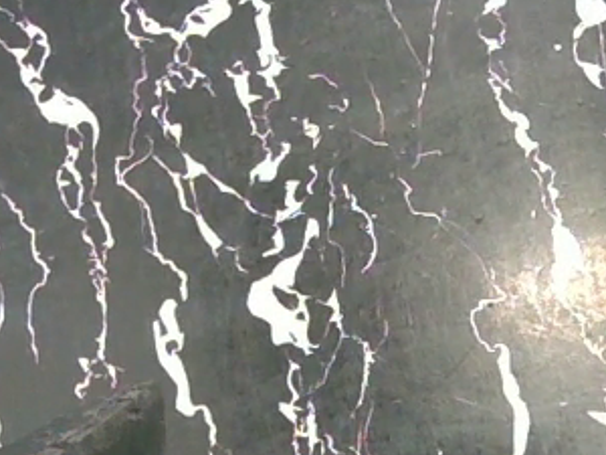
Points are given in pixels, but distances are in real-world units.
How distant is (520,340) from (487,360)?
16 mm

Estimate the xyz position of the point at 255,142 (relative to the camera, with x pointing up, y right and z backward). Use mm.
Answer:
(37, -20, -406)

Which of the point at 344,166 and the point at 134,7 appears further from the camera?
the point at 134,7

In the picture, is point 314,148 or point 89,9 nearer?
point 314,148

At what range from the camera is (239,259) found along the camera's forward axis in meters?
0.399

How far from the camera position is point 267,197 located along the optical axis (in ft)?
1.313

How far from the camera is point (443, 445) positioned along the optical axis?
1.184 ft

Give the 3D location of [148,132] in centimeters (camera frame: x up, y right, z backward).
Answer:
(4.2, -6.9, -42.1)

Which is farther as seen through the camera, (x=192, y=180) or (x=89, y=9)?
(x=89, y=9)

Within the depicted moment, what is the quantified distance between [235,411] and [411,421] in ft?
0.257

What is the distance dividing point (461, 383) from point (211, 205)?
0.454ft

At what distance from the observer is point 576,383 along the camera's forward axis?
35.1 centimetres

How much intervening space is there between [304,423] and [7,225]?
0.170 meters

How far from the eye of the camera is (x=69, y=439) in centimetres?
11.8

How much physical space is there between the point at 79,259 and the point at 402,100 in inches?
6.49

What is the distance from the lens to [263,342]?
390mm

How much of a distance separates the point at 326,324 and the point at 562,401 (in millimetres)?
107

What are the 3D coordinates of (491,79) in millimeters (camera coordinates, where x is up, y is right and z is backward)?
(64, 84, -382)

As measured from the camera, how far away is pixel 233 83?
1.358 ft

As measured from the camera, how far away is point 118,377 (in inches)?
15.94

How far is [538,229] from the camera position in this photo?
366mm
